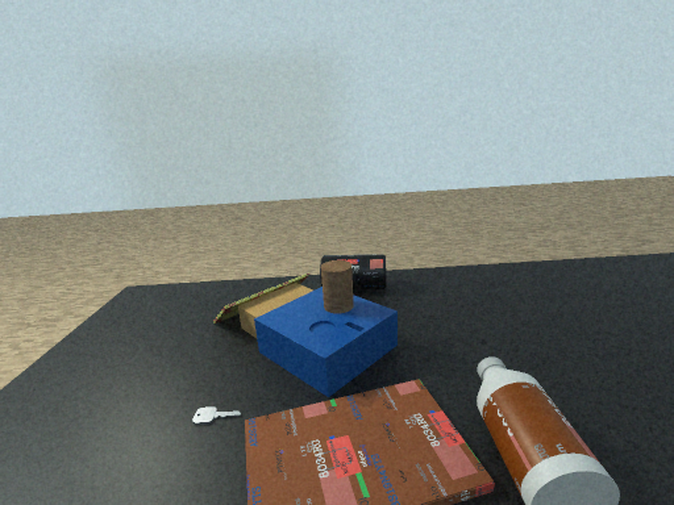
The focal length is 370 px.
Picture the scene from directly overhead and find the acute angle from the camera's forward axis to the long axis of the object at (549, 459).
Approx. 1°.
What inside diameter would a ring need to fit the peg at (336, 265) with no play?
Approx. 4.3 centimetres.
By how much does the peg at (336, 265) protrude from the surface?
Approx. 6.3 centimetres.
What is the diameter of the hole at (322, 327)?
Approx. 3.4 centimetres.
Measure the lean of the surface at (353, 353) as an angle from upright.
Approx. 0°.
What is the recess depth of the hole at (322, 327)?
Approx. 0.4 centimetres.
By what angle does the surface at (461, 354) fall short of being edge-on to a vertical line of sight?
Approx. 90°.
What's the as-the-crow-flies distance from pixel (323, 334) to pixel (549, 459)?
Approx. 26.6 centimetres.
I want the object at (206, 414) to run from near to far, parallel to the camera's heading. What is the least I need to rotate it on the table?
Approx. 88°.
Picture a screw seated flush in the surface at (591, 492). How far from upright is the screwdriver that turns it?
Approx. 90°.
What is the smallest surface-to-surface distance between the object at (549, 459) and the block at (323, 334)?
Approx. 12.6 centimetres.
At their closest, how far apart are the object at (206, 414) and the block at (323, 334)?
Approx. 8.4 centimetres.
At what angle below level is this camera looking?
Approx. 20°.
